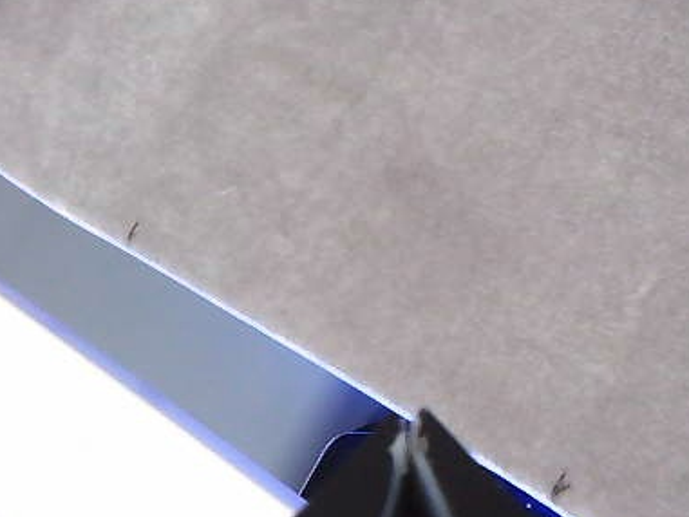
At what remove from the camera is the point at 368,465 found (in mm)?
99

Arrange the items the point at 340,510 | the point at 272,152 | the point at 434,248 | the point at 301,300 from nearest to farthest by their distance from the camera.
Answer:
the point at 340,510 < the point at 434,248 < the point at 301,300 < the point at 272,152

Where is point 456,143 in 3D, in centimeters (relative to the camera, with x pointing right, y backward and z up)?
(4.4, -31.7, 4.5)

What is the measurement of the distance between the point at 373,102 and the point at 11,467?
22.6cm

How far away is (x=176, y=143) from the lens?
38.0 centimetres

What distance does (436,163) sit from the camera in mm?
319

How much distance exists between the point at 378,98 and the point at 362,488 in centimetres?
26.3

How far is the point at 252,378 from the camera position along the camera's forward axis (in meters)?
1.197

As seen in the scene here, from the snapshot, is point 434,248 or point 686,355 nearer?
point 686,355

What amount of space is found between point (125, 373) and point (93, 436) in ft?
0.103

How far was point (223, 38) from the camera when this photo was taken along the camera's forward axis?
383 mm

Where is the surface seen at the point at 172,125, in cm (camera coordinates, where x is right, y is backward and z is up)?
(-7.8, -38.4, 6.1)

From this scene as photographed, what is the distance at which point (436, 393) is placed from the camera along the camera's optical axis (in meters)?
0.295

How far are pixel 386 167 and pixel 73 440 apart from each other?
0.180 meters

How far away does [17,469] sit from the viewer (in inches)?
14.64

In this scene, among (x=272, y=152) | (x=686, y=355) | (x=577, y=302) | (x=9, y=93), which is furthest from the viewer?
(x=9, y=93)

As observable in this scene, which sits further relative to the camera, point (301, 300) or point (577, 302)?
point (301, 300)

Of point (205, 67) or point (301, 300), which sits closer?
point (301, 300)

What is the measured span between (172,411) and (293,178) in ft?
0.369

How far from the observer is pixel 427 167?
320 mm

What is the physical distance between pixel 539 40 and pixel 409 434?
0.779ft

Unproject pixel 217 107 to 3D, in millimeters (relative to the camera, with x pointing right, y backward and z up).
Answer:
(-57, -375, 68)

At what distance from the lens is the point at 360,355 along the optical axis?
313 millimetres
